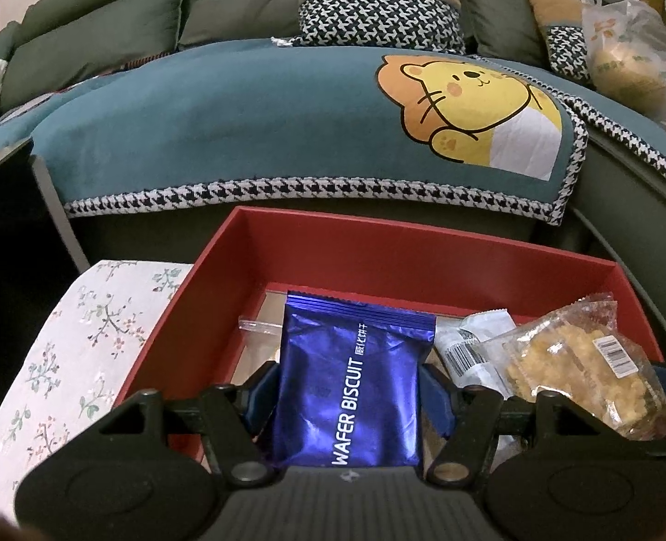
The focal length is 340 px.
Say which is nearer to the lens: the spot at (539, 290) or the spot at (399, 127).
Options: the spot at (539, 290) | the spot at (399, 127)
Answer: the spot at (539, 290)
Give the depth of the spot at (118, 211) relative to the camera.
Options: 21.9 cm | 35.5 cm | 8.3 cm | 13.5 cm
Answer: 35.5 cm
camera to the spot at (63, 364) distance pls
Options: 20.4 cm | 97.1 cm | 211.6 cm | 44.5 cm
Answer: 20.4 cm
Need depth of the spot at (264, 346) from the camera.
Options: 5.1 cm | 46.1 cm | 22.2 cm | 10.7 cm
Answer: 22.2 cm
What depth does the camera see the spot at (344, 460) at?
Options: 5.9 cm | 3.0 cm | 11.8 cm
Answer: 11.8 cm
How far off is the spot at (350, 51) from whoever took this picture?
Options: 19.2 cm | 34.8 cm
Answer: 34.8 cm
